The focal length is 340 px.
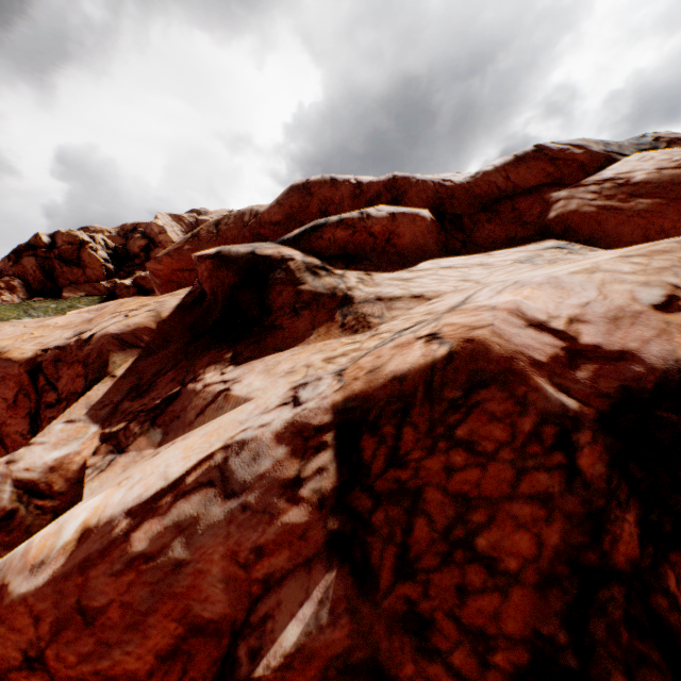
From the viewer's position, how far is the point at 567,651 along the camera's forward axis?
334 centimetres

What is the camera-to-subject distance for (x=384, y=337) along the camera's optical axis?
25.7 ft

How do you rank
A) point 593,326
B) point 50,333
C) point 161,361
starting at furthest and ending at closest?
point 50,333
point 161,361
point 593,326

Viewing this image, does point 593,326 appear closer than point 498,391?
No

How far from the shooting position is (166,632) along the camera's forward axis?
464 cm

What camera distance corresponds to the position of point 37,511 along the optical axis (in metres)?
8.82

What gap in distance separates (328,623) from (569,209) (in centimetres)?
1669

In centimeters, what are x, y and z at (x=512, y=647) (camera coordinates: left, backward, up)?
(-176, -350, -315)

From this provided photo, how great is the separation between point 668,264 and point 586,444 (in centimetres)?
446

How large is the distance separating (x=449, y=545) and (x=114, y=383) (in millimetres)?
12640

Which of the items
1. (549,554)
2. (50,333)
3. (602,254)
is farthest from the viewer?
(50,333)

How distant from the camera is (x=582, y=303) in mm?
5559

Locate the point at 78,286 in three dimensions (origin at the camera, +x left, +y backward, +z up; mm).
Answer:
(45015, -58438, 9222)

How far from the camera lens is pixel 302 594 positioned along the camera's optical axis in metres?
4.39

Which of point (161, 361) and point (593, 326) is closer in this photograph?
point (593, 326)

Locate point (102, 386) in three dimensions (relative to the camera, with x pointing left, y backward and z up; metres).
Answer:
(8.54, -12.23, -1.66)

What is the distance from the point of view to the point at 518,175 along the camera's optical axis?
1731 cm

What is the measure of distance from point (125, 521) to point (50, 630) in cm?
146

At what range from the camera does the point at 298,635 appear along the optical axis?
4.01 metres

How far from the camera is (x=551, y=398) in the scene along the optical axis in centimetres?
421

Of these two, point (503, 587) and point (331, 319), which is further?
point (331, 319)

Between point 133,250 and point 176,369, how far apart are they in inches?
2788

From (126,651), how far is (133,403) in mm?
8135
